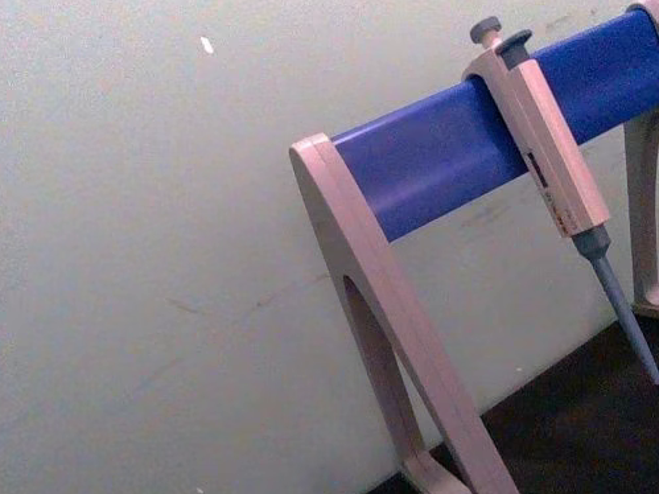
straight-line distance the spot at 411,276 to the pale wall at 141,217:
0.240 m
nearer to lens (the spot at 454,163 / the pale wall at 141,217):
the spot at 454,163
distance camera to the spot at 123,238:
0.400 m
the spot at 643,318 camera depth:
0.516 m
the spot at 77,283 camera depth:
0.389 m
